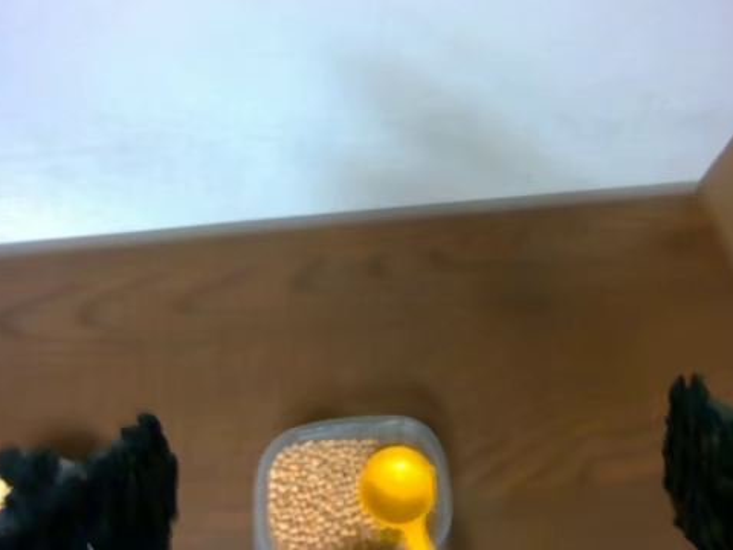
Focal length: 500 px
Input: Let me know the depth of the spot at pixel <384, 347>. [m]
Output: 0.556 m
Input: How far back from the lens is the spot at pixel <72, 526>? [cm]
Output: 7.4 cm
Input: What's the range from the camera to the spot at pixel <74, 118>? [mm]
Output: 479 mm
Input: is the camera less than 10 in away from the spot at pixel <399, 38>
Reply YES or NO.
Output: NO
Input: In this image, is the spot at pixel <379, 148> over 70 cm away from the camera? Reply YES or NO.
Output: NO
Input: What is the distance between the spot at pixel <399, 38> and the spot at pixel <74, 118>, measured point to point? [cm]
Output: 31.2 cm
